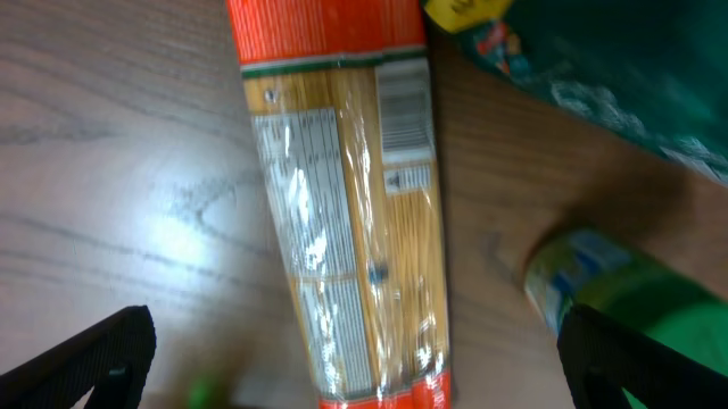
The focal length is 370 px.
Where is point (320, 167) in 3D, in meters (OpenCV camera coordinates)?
(-0.018, -0.016, 0.165)

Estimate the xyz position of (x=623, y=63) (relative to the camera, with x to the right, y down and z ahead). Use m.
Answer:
(0.091, -0.048, 0.126)

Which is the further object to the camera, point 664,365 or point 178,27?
point 178,27

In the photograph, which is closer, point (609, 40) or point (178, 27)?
point (609, 40)

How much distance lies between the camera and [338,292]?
18.7 centimetres

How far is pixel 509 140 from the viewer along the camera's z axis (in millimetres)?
203

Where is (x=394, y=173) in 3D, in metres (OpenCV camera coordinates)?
(0.016, -0.014, 0.172)

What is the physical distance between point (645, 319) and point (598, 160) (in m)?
0.10

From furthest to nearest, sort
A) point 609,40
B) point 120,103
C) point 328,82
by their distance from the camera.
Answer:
point 120,103 > point 328,82 > point 609,40

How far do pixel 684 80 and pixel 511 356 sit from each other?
0.20m

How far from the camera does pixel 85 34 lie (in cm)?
16.1

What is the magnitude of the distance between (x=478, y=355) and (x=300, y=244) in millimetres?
160

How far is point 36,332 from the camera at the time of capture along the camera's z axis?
210 mm

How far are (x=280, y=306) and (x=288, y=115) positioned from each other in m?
0.12

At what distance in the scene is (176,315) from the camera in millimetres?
217

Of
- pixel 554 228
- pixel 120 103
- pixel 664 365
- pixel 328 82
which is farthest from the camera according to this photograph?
pixel 554 228

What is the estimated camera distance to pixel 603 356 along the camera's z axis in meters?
0.08

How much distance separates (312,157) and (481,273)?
0.14 metres

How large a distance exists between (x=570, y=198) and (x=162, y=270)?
0.790ft

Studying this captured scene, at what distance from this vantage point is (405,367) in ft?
0.69

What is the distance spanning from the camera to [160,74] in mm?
171

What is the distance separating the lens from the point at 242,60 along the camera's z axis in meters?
0.15

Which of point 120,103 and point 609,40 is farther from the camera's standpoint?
point 120,103
